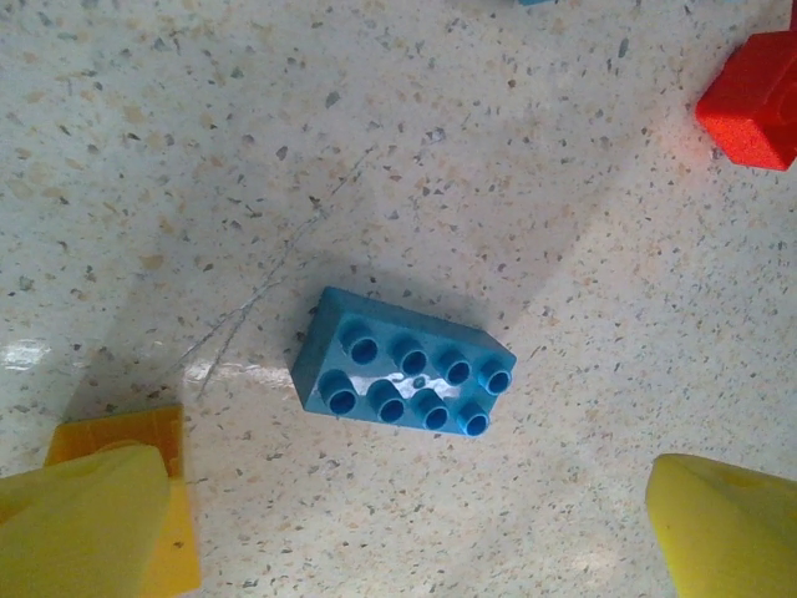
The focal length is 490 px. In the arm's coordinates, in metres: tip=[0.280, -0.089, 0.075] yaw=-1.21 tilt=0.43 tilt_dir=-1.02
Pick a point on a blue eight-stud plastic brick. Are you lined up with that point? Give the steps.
Blue eight-stud plastic brick: at (405, 374)
Spot straight below the gripper: (337, 364)
Offset right in the image ≈ 0.018 m
Offset up in the image ≈ -0.005 m
Image right, in the arm's axes = (cos(yaw), sin(yaw)) = (cos(-1.21), sin(-1.21)) = (0.353, -0.936)
Image up, in the arm's axes = (-sin(yaw), cos(yaw)) = (0.936, 0.353)
Move = offset right × image right + offset up × image up = 0.018 × (0.353, -0.936) + (-0.005) × (0.936, 0.353) = (0.002, -0.019) m
Goal = tip + move = (0.280, -0.089) + (0.002, -0.019) = (0.282, -0.108) m
Distance to move = √(0.002² + (-0.019)²) = 0.019 m
Lined up (within 0.02 m)? 0.019 < 0.02, so yes
